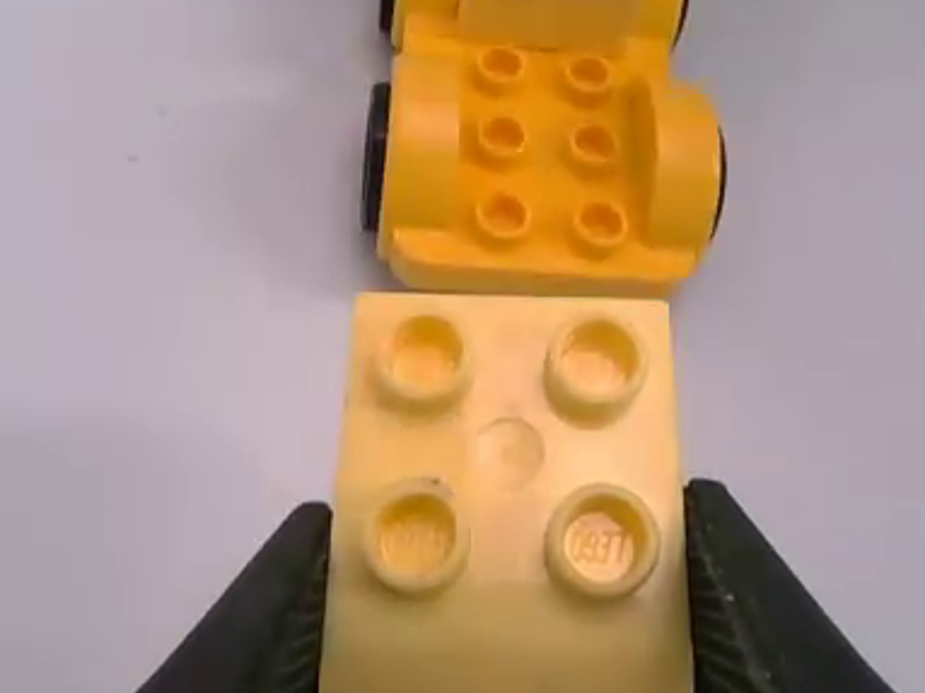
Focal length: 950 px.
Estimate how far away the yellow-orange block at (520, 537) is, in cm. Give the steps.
Actual size ≈ 3.1 cm
Endpoints: (332, 537), (682, 537)
Size in the image = 682 − 332 = 350 px
Distance from the camera = focal length × actual size ÷ size in the image = 950 × 3.1 ÷ 350 = 8.4 cm
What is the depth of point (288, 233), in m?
0.172
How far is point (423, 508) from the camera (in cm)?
8.5
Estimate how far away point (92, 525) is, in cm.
14.1
